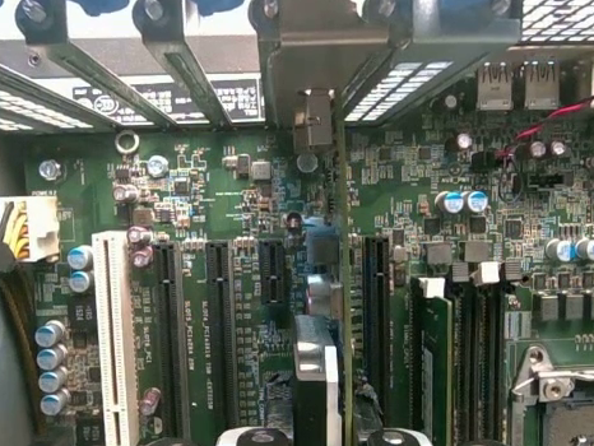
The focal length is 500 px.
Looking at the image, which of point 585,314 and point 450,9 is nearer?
point 450,9

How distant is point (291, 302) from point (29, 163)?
0.116m

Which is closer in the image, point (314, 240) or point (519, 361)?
point (314, 240)

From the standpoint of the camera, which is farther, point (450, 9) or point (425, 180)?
point (425, 180)

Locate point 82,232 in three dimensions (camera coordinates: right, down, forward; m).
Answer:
(-0.084, 0.004, 0.196)

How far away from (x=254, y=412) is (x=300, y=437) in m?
0.078

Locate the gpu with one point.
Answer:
(318, 430)

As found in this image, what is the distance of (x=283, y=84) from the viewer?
0.398 ft

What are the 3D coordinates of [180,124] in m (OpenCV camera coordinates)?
(-0.044, -0.037, 0.190)

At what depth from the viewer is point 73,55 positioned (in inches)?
3.84

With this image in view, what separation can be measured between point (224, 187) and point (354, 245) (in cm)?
5.6

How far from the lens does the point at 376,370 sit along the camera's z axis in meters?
0.199

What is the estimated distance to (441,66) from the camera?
0.358 feet

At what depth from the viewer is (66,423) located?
7.74 inches

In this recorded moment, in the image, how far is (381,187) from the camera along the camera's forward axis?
0.201m

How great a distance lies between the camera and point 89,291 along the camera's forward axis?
0.639 ft

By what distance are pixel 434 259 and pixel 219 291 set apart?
8.5 centimetres

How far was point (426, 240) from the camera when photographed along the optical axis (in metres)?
0.202
